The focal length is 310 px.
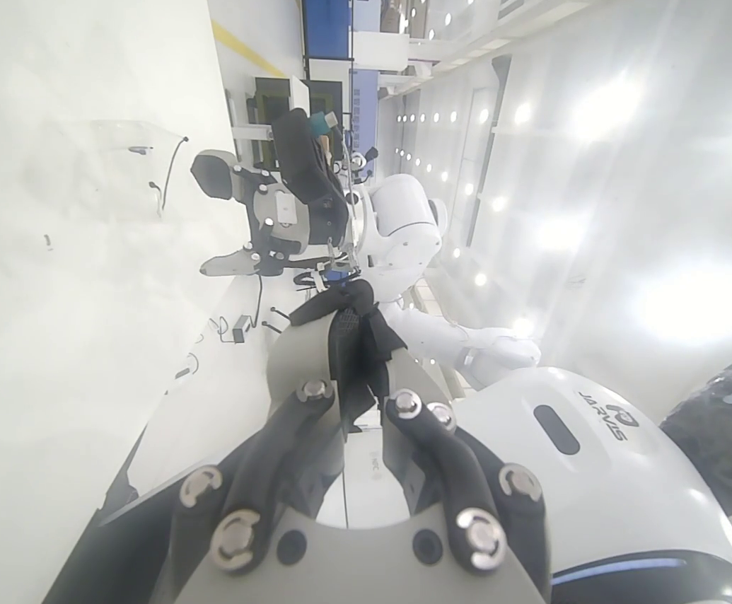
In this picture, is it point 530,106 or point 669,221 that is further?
point 530,106

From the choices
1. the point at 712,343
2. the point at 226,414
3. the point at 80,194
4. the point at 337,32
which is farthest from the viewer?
the point at 337,32

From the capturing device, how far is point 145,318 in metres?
0.361

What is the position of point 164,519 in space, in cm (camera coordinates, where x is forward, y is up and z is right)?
(51.2, -37.1, -34.1)

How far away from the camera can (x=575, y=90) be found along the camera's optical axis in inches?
166.25

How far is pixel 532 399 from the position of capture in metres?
0.414

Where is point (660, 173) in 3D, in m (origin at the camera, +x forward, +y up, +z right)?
(3.366, 1.312, 3.075)

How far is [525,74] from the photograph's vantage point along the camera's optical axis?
4.929 meters

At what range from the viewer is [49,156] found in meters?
0.257

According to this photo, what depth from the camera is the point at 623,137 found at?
3.704 m

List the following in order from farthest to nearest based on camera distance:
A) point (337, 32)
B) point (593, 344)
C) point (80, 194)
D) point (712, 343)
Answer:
point (337, 32), point (593, 344), point (712, 343), point (80, 194)

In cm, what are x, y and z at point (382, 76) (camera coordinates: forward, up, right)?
(578.3, 387.8, 29.9)

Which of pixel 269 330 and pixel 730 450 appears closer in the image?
pixel 730 450

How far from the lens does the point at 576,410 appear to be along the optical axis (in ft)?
1.226

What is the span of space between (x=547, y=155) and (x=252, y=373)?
191.09 inches

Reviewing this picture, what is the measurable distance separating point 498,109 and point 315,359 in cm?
664.4

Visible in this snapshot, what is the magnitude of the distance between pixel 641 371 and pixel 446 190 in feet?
14.669

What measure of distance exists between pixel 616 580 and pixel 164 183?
66.4 centimetres

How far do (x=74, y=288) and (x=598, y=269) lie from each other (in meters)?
4.885

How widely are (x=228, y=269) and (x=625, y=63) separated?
17.095 feet

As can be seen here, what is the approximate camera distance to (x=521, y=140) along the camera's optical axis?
5.032 m

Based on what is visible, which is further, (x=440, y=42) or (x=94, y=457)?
(x=440, y=42)

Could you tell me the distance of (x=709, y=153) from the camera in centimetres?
301.8
